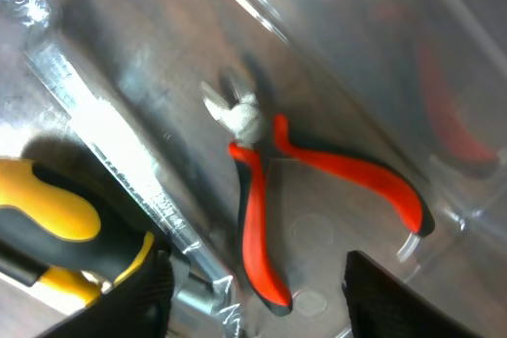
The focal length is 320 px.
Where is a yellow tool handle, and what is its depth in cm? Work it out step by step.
Position in the image: (47, 215)
Endpoints: (33, 258), (72, 181)
Span in the image = sqrt((72 - 33)^2 + (258 - 181)^2) = 86 px
Actual span: about 3.0 cm
Depth = focal length * actual span / span in the image = 320 * 3.0 / 86 = 11.2 cm
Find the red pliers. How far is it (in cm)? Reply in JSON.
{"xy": [238, 117], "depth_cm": 12.7}
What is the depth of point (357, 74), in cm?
12.7
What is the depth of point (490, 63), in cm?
12.9
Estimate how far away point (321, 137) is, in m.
0.134
